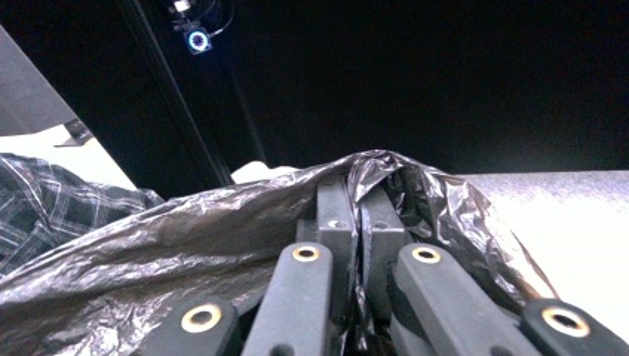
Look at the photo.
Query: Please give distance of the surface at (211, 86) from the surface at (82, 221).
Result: 87.8 cm.
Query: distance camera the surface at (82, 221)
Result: 37.9 cm.
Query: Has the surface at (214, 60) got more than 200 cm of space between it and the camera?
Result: No.
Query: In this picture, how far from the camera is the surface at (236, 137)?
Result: 131.1 cm.
